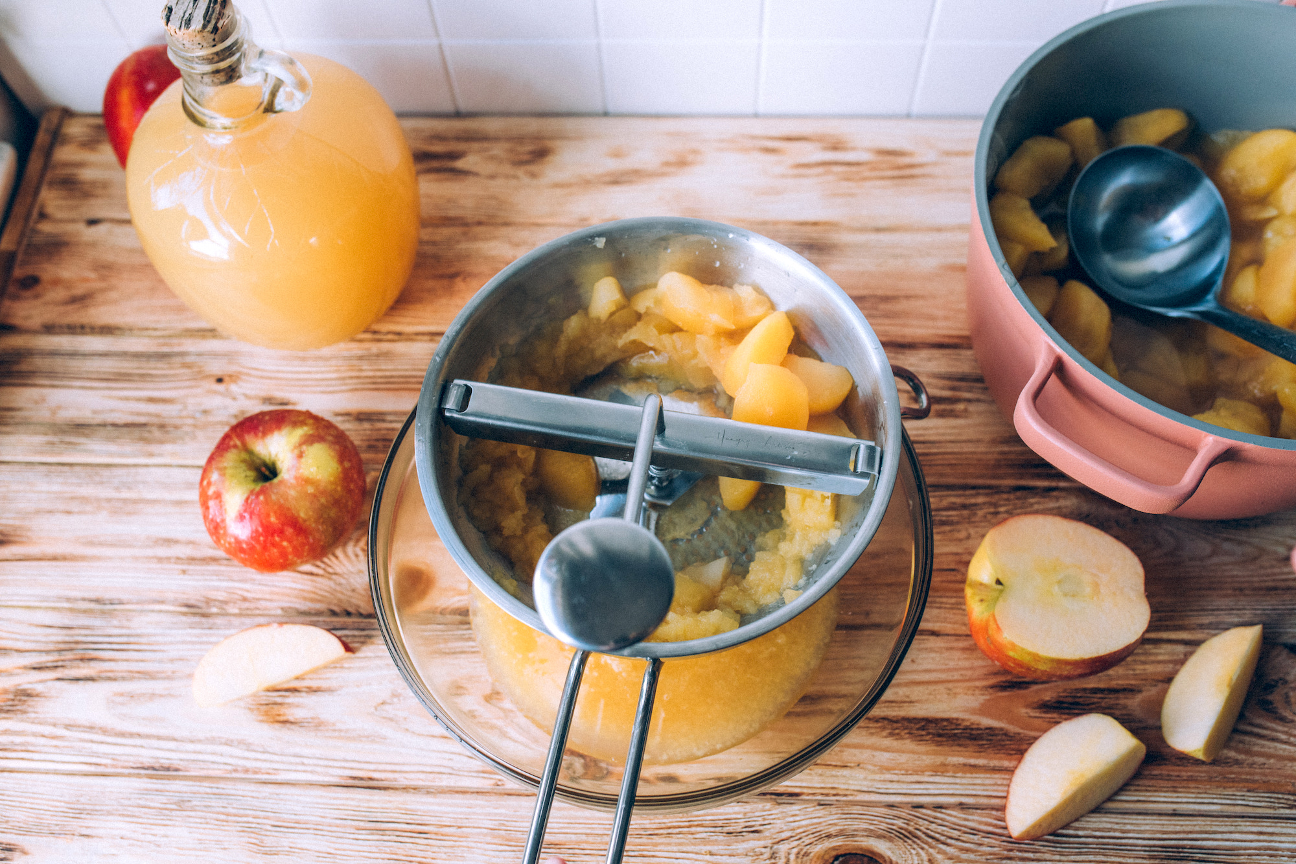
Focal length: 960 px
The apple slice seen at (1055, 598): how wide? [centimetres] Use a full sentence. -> For the apple slice seen at (1055, 598), the width is 8.0 centimetres.
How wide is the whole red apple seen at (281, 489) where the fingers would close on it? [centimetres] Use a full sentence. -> The true width of the whole red apple seen at (281, 489) is 7.6 centimetres.
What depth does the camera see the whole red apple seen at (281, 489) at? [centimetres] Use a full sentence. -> The estimated depth of the whole red apple seen at (281, 489) from the camera is 42.4 centimetres.
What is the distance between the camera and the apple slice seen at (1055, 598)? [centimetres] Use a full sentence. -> The apple slice seen at (1055, 598) has a depth from the camera of 40.9 centimetres.
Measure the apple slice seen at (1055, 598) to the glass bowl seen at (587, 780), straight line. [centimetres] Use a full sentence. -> The straight-line distance between the apple slice seen at (1055, 598) and the glass bowl seen at (587, 780) is 21.1 centimetres.
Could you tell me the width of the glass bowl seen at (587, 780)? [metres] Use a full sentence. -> Edge to edge, the glass bowl seen at (587, 780) spans 0.217 metres.
